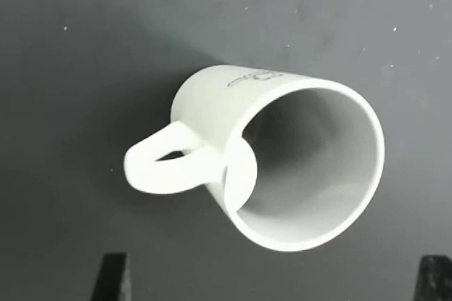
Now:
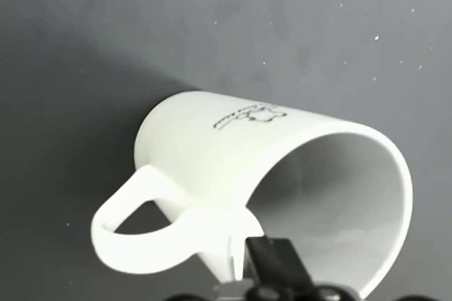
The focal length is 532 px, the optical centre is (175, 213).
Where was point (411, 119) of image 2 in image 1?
[426, 106]
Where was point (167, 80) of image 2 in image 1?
[202, 55]
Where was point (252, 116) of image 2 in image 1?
[257, 77]
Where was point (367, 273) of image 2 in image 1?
[339, 218]
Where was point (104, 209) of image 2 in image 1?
[135, 148]
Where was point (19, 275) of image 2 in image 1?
[69, 209]
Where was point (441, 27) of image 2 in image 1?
out of view
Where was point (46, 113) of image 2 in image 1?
[100, 76]
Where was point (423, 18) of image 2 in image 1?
[440, 14]
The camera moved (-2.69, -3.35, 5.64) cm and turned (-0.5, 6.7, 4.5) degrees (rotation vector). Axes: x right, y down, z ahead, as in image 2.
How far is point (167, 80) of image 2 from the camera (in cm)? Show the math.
Match in image 1: (202, 55)
Lens distortion: small
With the camera's turn undone = (202, 55) rotated by (0.5, -6.7, -4.5) degrees = (127, 50)
Parallax in x = 127 − 167 = -40 px
Pixels from centre = 127 − 175 = -48 px
Depth = (focal length × move right − pixels from centre × move ahead) ÷ parallax = (532 × (-2.69) − (-48) × 5.64) ÷ (-40) = (-1431.08 − (-270.72)) ÷ (-40) = -1160.36 ÷ (-40) = 29.0 cm
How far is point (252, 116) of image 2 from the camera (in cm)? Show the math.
Match in image 1: (257, 77)
Lens distortion: small
With the camera's turn undone = (257, 77) rotated by (0.5, -6.7, -4.5) degrees = (183, 70)
Parallax in x = 183 − 252 = -69 px
Pixels from centre = 183 − 175 = 8 px
Depth = (focal length × move right − pixels from centre × move ahead) ÷ parallax = (532 × (-2.69) − 8 × 5.64) ÷ (-69) = (-1431.08 − 45.12) ÷ (-69) = -1476.2 ÷ (-69) = 21.4 cm
